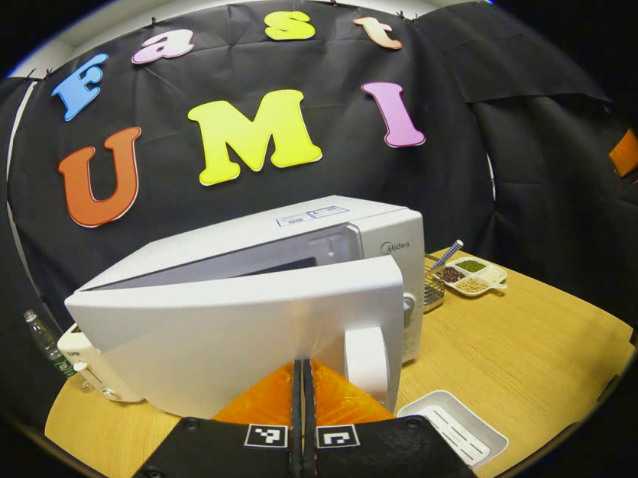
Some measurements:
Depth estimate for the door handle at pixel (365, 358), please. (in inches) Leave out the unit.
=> 4.4
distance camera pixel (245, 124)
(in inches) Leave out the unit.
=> 23.6
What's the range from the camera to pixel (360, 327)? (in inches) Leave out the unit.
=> 5.1
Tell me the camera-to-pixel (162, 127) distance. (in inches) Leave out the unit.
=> 20.2
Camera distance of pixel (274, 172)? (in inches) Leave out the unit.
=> 25.5
